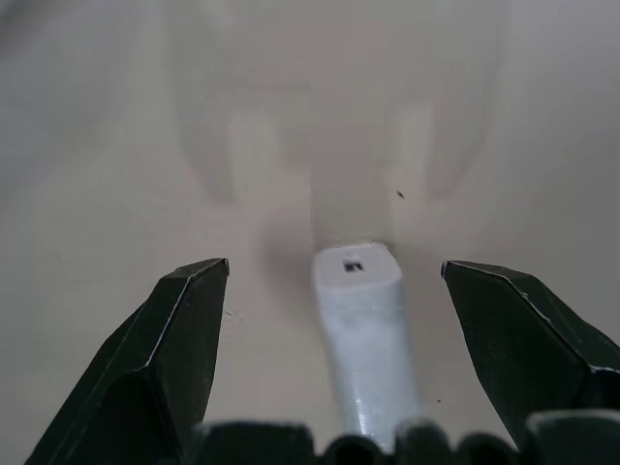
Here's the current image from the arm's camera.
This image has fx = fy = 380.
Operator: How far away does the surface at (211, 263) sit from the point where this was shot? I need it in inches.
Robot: 3.7 inches.
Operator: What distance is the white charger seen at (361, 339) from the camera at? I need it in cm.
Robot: 11.0 centimeters.
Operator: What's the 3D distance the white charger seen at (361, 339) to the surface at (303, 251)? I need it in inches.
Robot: 1.6 inches.
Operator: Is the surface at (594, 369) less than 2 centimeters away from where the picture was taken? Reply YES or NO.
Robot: NO.
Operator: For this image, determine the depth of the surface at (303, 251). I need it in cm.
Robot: 13.8 centimeters.
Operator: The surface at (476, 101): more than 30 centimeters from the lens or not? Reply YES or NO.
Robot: NO.
